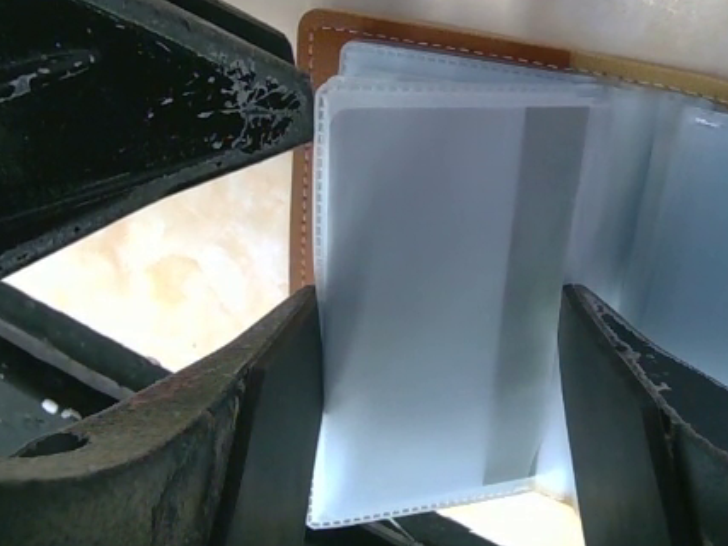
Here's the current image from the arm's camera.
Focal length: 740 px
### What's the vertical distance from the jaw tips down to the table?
1.8 cm

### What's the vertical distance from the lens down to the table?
14.1 cm

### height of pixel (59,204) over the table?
6.9 cm

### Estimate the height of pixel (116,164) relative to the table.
6.2 cm

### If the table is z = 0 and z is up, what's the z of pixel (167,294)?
0.0 cm

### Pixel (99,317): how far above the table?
0.0 cm

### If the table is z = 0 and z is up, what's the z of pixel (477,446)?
2.2 cm

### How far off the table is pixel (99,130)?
6.4 cm

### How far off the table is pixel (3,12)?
7.3 cm

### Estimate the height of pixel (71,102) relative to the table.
6.7 cm

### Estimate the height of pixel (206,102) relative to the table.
5.2 cm

